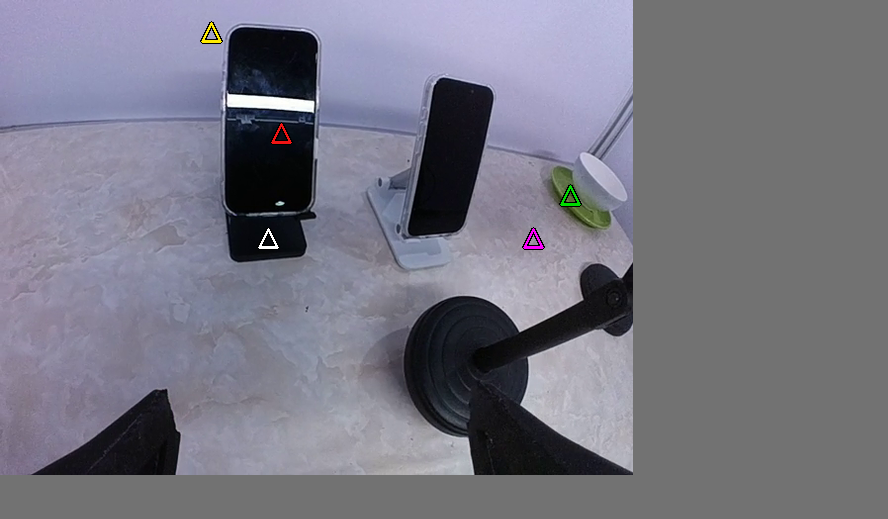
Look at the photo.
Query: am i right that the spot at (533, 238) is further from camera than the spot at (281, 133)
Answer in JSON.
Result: {"value": true}
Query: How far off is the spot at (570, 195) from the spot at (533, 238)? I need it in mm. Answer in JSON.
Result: {"value_mm": 183}
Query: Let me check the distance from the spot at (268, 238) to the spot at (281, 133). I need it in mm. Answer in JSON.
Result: {"value_mm": 101}
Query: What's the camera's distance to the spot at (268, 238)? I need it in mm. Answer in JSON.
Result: {"value_mm": 317}
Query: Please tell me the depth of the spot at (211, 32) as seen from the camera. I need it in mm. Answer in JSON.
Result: {"value_mm": 360}
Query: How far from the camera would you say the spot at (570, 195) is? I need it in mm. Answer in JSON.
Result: {"value_mm": 493}
